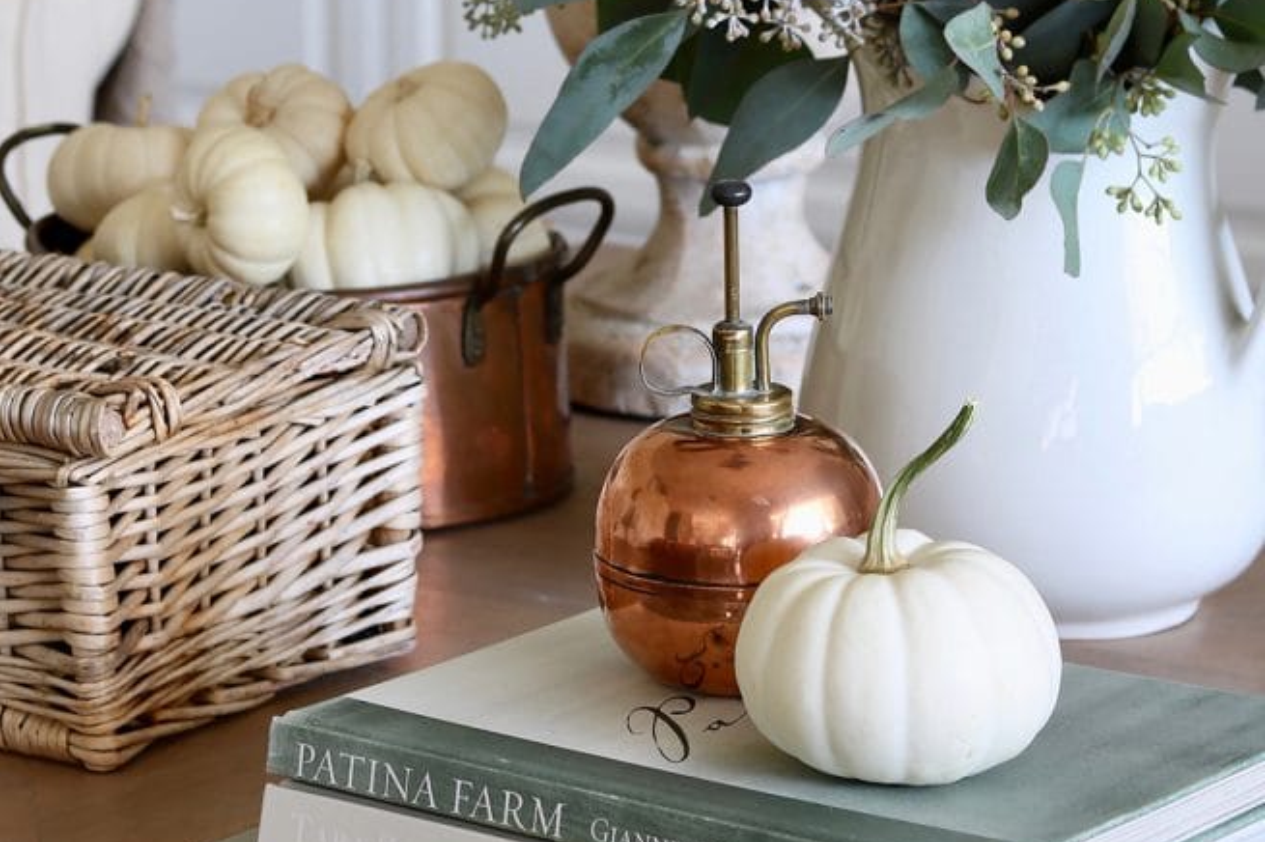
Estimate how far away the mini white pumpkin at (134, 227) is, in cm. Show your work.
Opposite edges: (82, 254), (185, 255)
Actual span ~ 4.8 cm
Apparent span = sqrt((185 - 82)**2 + (255 - 254)**2) = 103 px
Focal length ~ 5460 px
Depth = focal length * actual span / apparent span = 5460 * 4.8 / 103 = 254.4 cm
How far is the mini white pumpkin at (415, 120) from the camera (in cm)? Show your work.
Opposite edges: (346, 127), (507, 127)
Actual span ~ 7.6 cm
Apparent span = 507 - 346 = 161 px
Depth = focal length * actual span / apparent span = 5460 * 7.6 / 161 = 257.7 cm
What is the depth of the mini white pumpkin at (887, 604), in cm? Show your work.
Opposite edges: (967, 404), (810, 769)
Actual span ~ 14.5 cm
Apparent span = sqrt((967 - 810)**2 + (769 - 404)**2) = 397 px
Depth = focal length * actual span / apparent span = 5460 * 14.5 / 397 = 199.4 cm
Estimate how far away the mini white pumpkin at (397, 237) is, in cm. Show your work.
Opposite edges: (299, 254), (480, 254)
Actual span ~ 8.4 cm
Apparent span = 480 - 299 = 181 px
Depth = focal length * actual span / apparent span = 5460 * 8.4 / 181 = 253.4 cm
